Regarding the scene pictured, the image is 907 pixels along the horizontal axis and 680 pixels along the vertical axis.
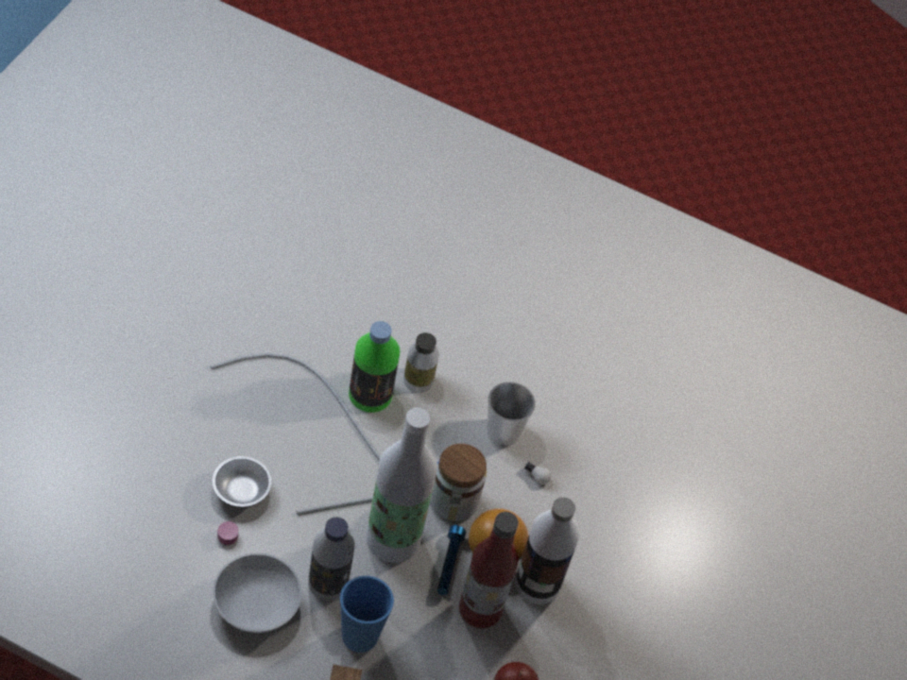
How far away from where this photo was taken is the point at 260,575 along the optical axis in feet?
7.976

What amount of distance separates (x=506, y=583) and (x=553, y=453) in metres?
0.321

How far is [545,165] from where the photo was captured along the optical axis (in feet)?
9.691

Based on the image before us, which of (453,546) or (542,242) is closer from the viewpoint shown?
(453,546)

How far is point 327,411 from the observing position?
8.570 feet

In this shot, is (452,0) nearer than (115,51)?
No

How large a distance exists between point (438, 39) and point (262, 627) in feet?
7.601

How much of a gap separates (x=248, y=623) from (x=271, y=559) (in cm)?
9.2

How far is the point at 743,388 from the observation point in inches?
107.68

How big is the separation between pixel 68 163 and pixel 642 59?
1994 mm

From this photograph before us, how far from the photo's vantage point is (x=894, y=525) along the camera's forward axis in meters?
2.623

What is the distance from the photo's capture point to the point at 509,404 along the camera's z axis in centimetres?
261.7

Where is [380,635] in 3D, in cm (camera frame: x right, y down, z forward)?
(-9.6, 38.8, 237.9)

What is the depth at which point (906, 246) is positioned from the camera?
4.200m

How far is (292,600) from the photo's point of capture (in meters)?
2.407

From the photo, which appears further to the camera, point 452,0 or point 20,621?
point 452,0

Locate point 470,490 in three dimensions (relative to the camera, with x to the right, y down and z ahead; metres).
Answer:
(0.023, 0.205, 2.465)
